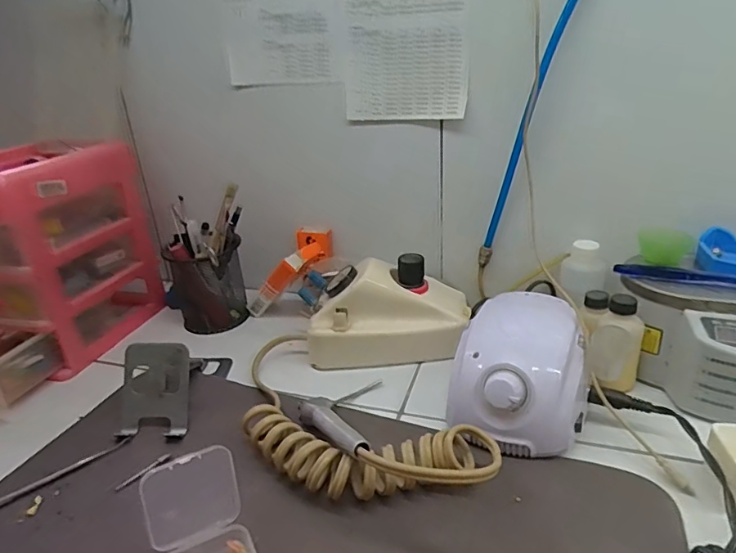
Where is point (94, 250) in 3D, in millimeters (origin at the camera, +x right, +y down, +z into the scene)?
(-292, -27, 537)

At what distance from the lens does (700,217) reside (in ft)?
2.274

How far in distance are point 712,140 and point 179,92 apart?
2.342 ft

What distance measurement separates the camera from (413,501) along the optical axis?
363mm

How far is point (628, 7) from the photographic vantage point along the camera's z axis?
675 millimetres

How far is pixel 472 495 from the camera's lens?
0.362m

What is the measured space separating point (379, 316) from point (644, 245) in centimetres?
25.6

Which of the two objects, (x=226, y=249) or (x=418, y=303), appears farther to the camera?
(x=226, y=249)

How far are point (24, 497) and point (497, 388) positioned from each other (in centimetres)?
36.6

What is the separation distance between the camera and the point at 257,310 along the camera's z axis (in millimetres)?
615

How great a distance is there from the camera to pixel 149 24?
56.7cm

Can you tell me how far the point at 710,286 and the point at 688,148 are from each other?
365 millimetres

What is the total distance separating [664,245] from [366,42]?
342 mm

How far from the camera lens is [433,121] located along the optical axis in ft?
1.711

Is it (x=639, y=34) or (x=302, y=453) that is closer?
(x=302, y=453)

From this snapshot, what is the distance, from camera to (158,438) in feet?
1.414

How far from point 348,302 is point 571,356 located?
0.688 feet

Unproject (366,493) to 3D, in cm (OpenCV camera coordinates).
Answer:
(-0.1, 14.9, 34.6)

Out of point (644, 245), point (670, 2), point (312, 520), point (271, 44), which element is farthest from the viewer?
point (670, 2)

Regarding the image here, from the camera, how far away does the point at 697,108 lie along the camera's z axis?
68.8 cm

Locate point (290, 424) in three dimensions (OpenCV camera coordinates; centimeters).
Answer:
(-6.0, 11.5, 38.9)

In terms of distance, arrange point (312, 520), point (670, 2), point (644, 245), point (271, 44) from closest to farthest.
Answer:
point (312, 520)
point (644, 245)
point (271, 44)
point (670, 2)

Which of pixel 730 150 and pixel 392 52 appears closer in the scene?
pixel 392 52
